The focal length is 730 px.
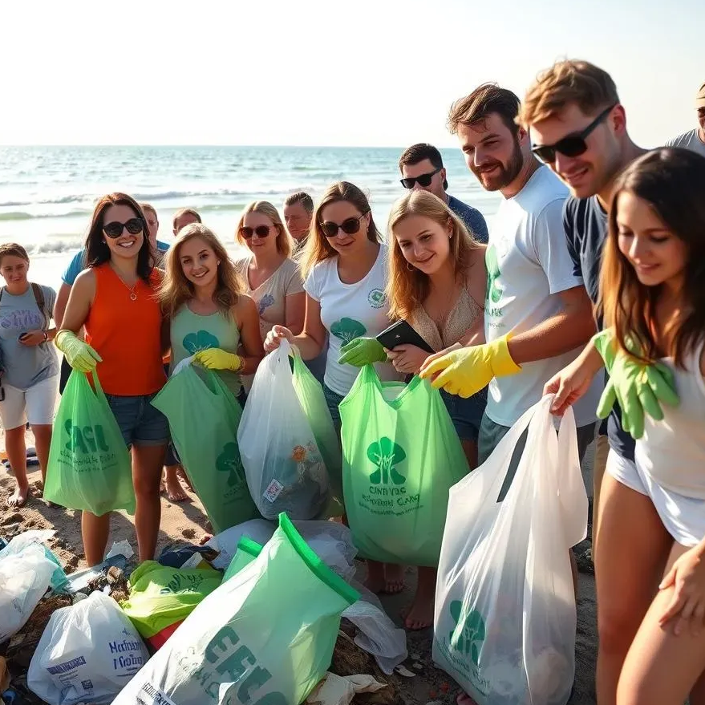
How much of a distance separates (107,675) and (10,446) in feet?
6.90

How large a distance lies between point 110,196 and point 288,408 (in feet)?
3.86

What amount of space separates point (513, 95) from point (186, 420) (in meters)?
1.74

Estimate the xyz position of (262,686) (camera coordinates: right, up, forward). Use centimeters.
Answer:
(-24, -90, 200)

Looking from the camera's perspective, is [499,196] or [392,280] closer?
[392,280]

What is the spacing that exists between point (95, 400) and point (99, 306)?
391mm

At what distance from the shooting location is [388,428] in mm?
2518

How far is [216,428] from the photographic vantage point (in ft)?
9.94

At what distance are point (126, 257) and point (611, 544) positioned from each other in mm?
2255

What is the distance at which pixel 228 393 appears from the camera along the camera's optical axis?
10.2 ft

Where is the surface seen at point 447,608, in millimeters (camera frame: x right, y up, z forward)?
(286, -774, 2236)

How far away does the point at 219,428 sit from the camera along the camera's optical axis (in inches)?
120

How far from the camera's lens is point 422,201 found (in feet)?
8.51

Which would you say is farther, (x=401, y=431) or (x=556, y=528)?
(x=401, y=431)

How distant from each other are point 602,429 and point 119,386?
1954mm

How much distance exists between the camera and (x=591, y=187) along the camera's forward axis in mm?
1746

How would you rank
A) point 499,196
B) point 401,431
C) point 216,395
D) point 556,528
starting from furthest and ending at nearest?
point 499,196, point 216,395, point 401,431, point 556,528

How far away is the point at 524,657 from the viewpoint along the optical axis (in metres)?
2.05

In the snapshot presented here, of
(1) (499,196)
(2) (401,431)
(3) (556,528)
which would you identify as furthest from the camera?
(1) (499,196)

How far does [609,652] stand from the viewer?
5.90ft

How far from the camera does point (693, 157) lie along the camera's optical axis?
139 cm

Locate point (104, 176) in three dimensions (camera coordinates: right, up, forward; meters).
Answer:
(-9.82, 6.96, 28.97)
